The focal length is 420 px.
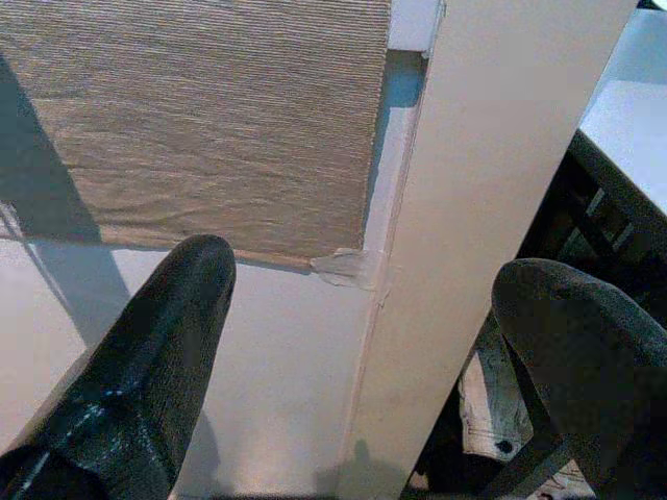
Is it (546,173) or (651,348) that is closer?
(651,348)

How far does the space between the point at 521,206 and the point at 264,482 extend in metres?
0.657

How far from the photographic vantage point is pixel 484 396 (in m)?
0.630

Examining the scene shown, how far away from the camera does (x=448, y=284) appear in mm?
347

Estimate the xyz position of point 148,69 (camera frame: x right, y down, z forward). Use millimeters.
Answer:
(-107, -101, 240)

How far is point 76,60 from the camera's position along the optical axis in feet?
0.790

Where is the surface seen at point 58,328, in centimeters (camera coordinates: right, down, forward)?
(-29.9, 9.1, 45.2)

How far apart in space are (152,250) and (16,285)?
166 millimetres

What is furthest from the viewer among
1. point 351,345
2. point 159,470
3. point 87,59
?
point 351,345

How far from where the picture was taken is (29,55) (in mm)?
242

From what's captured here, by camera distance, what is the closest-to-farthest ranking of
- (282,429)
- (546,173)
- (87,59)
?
1. (87,59)
2. (546,173)
3. (282,429)

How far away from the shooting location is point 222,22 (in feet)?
0.723

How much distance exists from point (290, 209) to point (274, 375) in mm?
246

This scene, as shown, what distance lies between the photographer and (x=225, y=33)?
224 mm

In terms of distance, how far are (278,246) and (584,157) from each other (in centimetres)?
22.4

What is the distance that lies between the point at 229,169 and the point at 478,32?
0.564 ft

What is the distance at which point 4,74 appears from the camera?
25.1cm

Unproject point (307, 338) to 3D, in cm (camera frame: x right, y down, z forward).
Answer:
(-2.8, 9.5, 42.7)

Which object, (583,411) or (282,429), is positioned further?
(282,429)

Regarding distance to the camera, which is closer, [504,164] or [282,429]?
[504,164]

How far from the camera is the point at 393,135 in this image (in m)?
0.272

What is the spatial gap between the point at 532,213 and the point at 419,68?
0.131m

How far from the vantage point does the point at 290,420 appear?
0.547 metres
